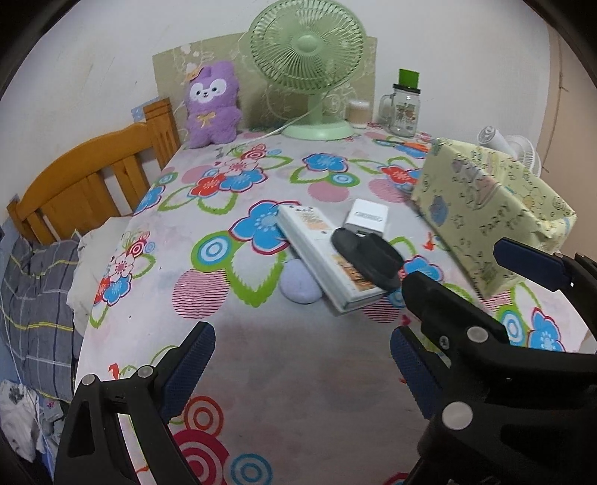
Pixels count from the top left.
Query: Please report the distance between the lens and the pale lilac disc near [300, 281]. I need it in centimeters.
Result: 18.3
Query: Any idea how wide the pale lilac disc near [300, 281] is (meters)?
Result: 0.028
